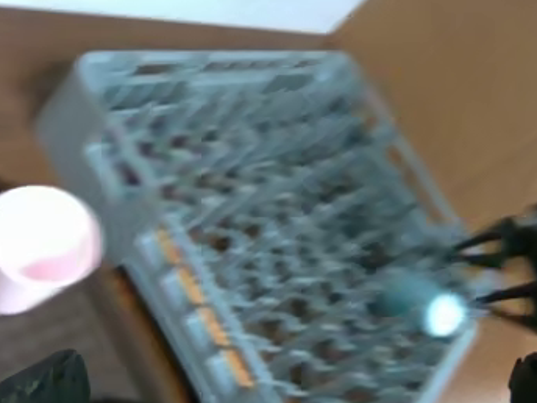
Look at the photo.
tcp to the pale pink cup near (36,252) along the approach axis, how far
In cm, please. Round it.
26 centimetres
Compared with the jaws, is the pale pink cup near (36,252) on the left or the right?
left
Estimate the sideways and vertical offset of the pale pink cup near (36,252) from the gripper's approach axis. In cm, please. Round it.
left by 21 centimetres, down by 14 centimetres
